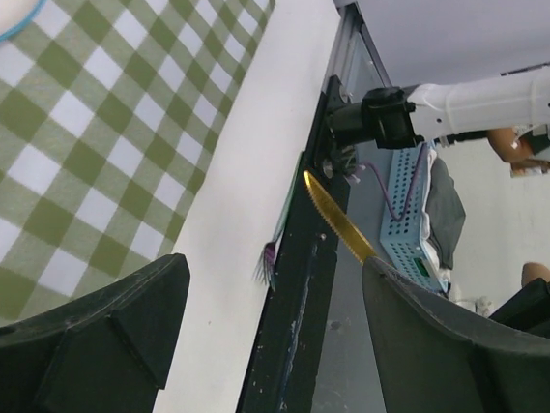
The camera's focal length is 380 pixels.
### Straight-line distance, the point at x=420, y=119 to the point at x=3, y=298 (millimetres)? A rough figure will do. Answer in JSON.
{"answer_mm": 466}

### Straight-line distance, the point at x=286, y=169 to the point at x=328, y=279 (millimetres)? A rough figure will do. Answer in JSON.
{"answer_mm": 172}

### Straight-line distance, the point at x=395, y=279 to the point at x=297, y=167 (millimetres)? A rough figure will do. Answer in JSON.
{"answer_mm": 412}

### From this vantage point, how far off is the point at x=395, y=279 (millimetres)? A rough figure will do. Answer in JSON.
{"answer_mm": 111}

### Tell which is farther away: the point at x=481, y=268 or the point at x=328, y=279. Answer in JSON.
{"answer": "point at x=481, y=268"}

